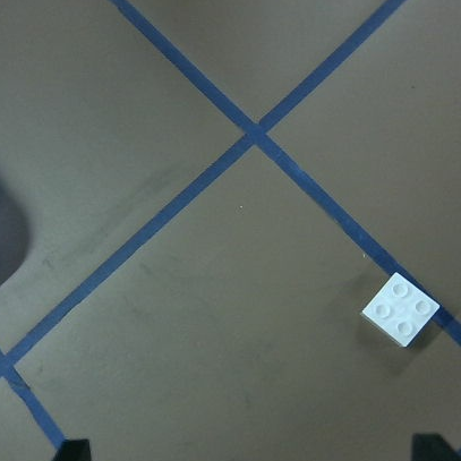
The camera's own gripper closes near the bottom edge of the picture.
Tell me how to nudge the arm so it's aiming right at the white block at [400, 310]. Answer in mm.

right 99 and up 15

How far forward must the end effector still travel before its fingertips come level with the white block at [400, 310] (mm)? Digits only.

148

